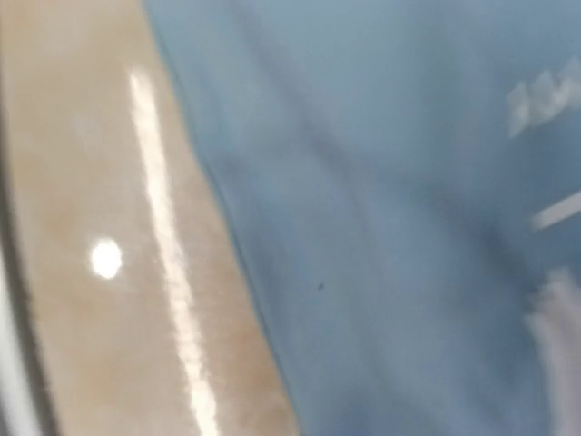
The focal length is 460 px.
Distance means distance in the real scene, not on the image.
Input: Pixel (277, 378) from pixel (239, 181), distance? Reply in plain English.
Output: Close to 5.5 centimetres.
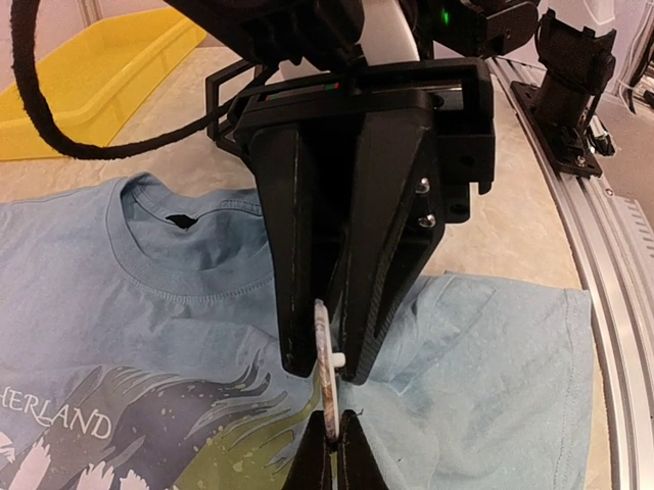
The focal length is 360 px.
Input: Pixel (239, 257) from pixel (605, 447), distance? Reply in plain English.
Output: Close to 27.7 centimetres.
